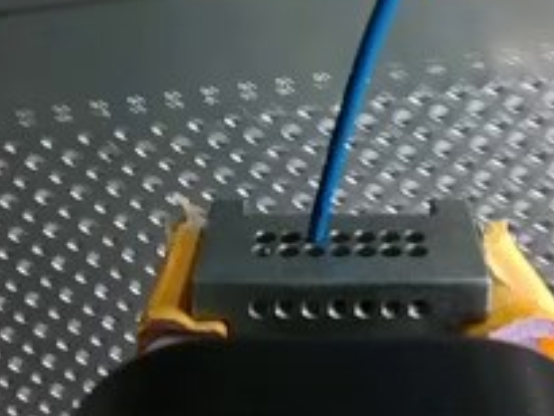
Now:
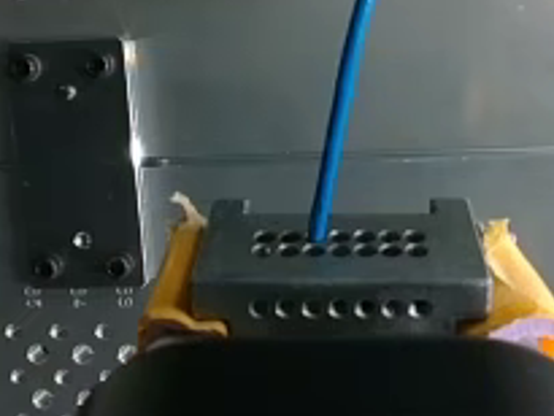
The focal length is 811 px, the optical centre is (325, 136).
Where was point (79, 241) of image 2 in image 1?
out of view
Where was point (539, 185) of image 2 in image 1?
[169, 16]
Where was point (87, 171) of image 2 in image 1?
out of view
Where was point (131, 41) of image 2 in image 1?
out of view
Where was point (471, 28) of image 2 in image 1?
out of view
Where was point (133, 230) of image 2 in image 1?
out of view
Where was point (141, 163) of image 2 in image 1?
out of view
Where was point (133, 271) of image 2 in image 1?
out of view
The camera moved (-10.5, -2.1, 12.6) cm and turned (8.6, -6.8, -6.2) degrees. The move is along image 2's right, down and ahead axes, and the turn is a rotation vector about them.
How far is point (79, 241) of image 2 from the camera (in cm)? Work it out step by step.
In image 1: out of view, so can't triangulate
Estimated depth ≈ 32.9 cm
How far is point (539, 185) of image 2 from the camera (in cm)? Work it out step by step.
In image 1: (169, 16)
Lens distortion: small
With the camera's turn undone = (169, 16) rotated by (-8.6, 6.8, 6.2) degrees = (275, 129)
Parallax in x = 275 − 539 = -264 px
Pixels from centre = 275 − 325 = -50 px
Depth = (focal length × move right − pixels from centre × move ahead) / parallax = (811 × (-10.5) − (-50) × 12.6) / (-264) = (-8515.5 − (-630)) / (-264) = -7885.5 / (-264) = 29.9 cm
